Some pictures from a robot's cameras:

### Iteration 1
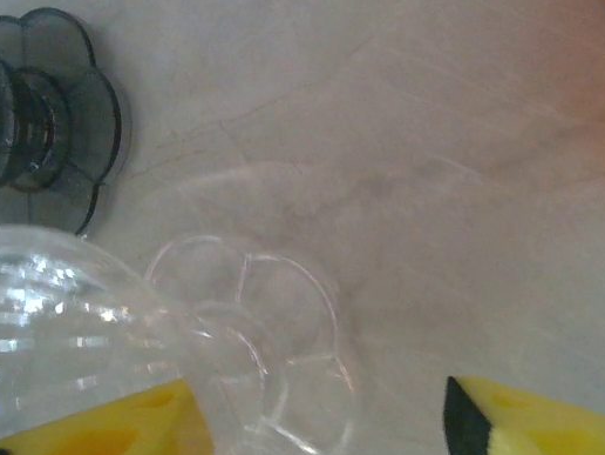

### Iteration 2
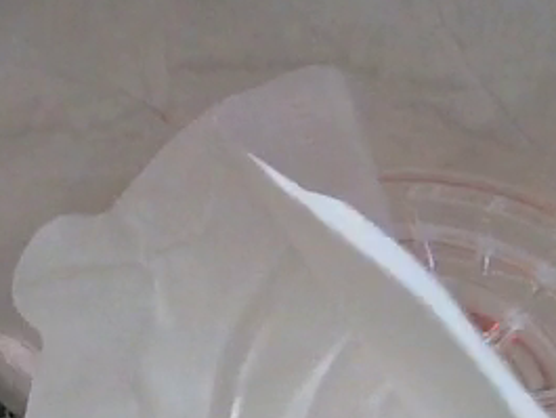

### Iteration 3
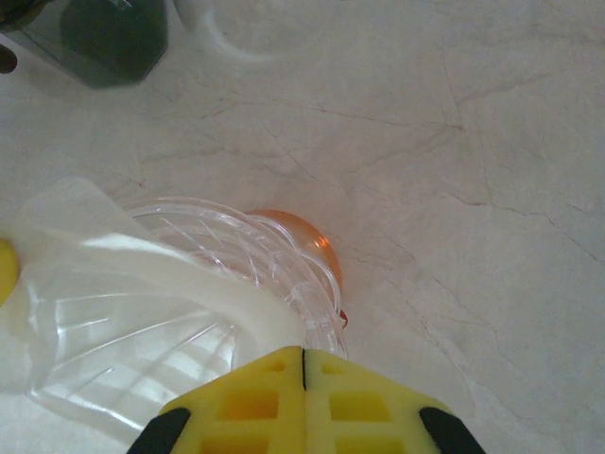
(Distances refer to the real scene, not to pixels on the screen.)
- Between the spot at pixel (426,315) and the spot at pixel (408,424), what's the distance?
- The 3D distance between the spot at pixel (426,315) and the spot at pixel (408,424) comes to 0.218 meters.
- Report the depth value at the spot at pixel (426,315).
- In this image, the depth of the spot at pixel (426,315) is roughly 0.262 meters.
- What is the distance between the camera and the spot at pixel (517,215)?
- The estimated depth of the spot at pixel (517,215) from the camera is 0.255 meters.
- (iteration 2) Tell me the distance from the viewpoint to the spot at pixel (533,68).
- From the lens, the spot at pixel (533,68) is about 0.294 meters away.
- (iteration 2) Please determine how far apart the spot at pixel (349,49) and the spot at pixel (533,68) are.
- Between the spot at pixel (349,49) and the spot at pixel (533,68), the distance is 0.062 meters.
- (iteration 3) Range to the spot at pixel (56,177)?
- Relative to the camera, the spot at pixel (56,177) sits at a depth of 0.289 meters.
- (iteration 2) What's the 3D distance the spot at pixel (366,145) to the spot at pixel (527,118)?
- Going straight from the spot at pixel (366,145) to the spot at pixel (527,118) covers 0.054 meters.
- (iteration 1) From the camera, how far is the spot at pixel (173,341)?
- The estimated depth of the spot at pixel (173,341) from the camera is 0.173 meters.
